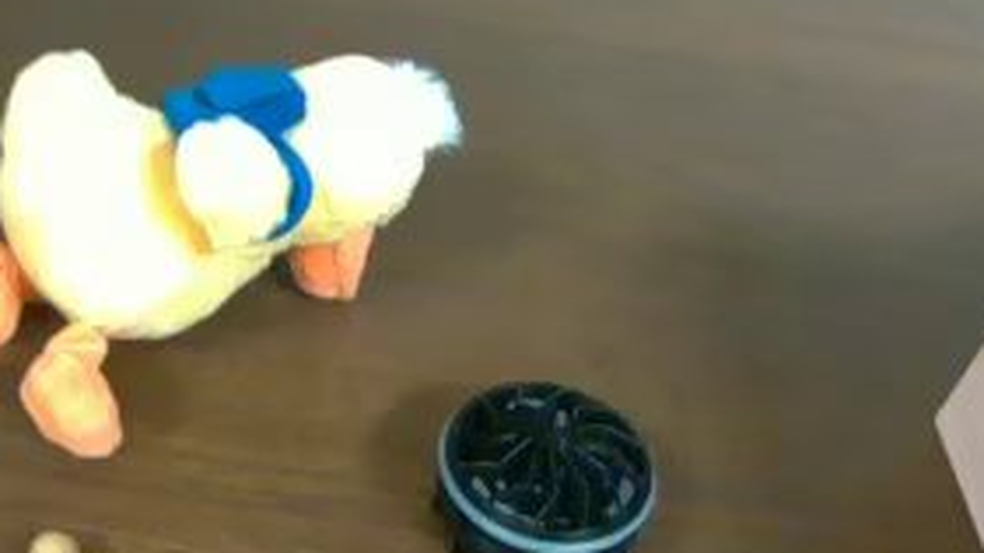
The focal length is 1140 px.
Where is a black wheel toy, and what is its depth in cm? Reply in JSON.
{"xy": [548, 491], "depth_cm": 26.6}
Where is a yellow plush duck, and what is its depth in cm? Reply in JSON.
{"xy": [159, 201], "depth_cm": 28.0}
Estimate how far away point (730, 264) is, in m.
0.368
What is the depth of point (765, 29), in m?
0.488
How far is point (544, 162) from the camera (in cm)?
40.3
